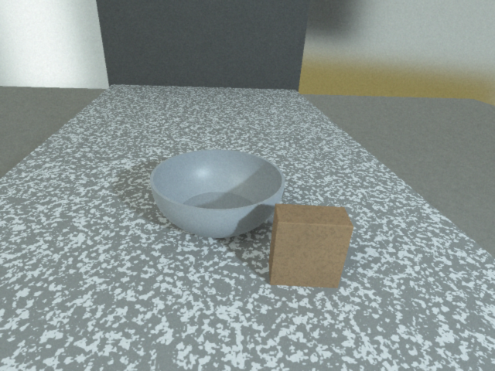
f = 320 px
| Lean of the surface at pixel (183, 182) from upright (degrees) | 33 |
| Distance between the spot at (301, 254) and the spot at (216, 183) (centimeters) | 19.8 |
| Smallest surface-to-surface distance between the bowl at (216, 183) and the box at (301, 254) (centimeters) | 2.2 |
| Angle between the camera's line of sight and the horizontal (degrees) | 29 |
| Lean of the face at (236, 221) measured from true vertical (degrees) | 10 |
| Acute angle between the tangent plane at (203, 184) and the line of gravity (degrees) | 42 |
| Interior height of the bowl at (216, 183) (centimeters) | 5.3 |
